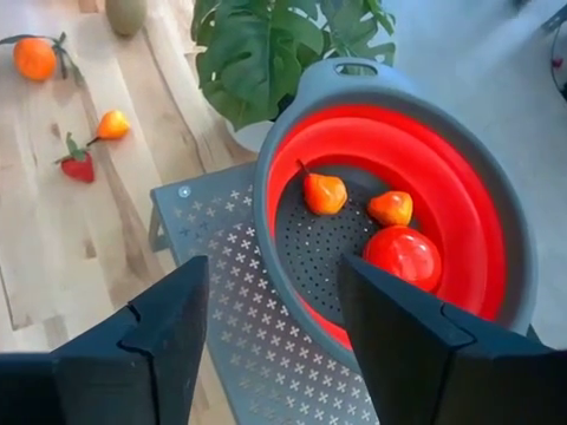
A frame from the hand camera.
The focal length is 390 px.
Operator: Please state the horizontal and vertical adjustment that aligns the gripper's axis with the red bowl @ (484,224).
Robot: right 0.166 m and down 0.054 m
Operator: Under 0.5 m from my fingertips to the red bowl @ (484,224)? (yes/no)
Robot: yes
